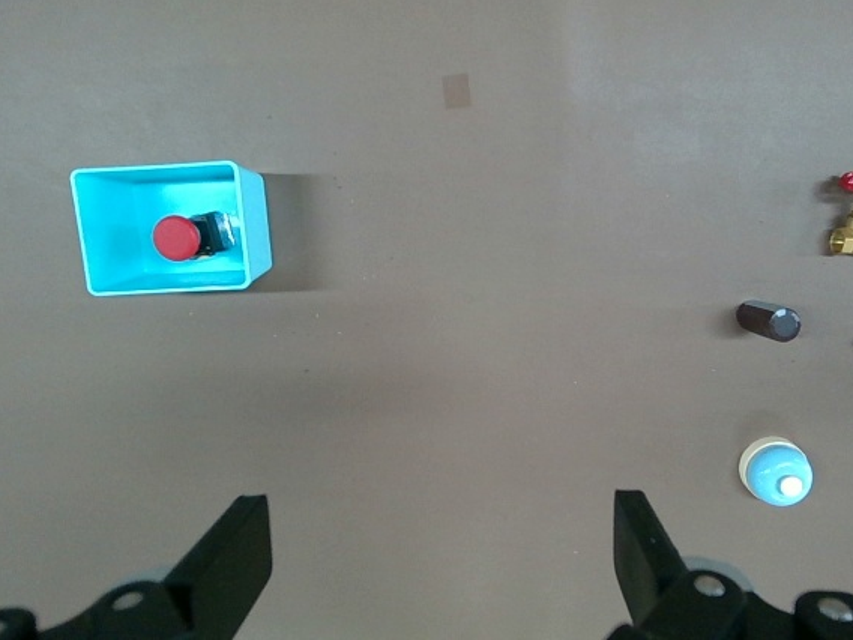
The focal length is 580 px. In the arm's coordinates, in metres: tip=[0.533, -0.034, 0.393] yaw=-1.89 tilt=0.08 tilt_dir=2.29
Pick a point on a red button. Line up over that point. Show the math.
Red button: at (174, 233)
Spot straight below the gripper: (489, 284)
Error right in the image: about -0.259 m
Error up in the image: about 0.059 m
Image right, in the arm's axes = (cos(yaw), sin(yaw)) = (cos(-1.89), sin(-1.89)) = (-0.314, -0.949)
Image up, in the arm's axes = (-sin(yaw), cos(yaw)) = (0.949, -0.314)
Move = error right * image right + error up * image up = -0.259 * (-0.314, -0.949) + 0.059 * (0.949, -0.314) = (0.137, 0.227) m
New position = tip + move = (0.533, -0.034) + (0.137, 0.227) = (0.670, 0.193) m
Length of the move = sqrt(0.137^2 + 0.227^2) = 0.265 m
Lined up before the move (within 0.02 m)? 0.265 >= 0.02, so no
